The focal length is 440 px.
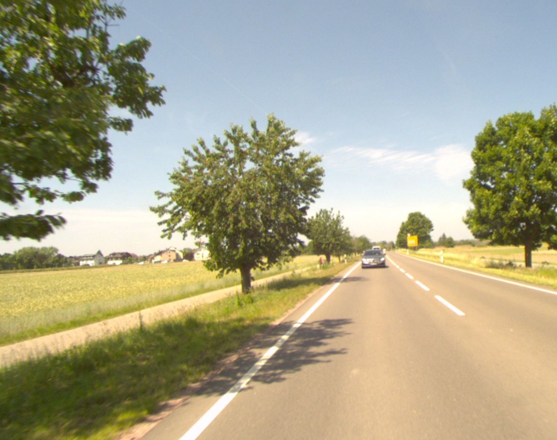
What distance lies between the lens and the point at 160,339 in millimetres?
9213

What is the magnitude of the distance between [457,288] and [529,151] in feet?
39.7

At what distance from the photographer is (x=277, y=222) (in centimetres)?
2071

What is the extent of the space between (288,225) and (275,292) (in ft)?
9.53

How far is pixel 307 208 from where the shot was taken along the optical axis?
21260 mm

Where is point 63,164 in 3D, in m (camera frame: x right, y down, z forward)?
(-1.87, -0.49, 4.53)

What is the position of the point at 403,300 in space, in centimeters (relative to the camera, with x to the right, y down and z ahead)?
(386, 244, 1268)

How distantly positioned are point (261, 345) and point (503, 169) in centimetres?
2069

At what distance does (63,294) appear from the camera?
25.5 m

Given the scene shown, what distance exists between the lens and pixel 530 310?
9330 mm

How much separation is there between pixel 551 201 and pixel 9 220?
2424cm

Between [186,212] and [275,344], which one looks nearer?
[275,344]

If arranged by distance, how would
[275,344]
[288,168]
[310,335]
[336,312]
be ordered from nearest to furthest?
[275,344] < [310,335] < [336,312] < [288,168]

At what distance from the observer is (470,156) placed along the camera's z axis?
80.3 feet

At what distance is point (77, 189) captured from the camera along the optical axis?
6189mm

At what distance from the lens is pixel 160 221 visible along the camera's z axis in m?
19.4

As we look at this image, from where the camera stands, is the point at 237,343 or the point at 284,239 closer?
the point at 237,343

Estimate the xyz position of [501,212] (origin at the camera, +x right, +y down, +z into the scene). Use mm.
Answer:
(12619, -509, 22617)

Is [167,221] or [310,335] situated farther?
[167,221]

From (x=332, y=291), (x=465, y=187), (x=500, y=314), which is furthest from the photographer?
(x=465, y=187)

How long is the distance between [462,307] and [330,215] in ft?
146

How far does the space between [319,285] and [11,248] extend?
53.6 feet

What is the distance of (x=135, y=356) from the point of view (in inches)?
313
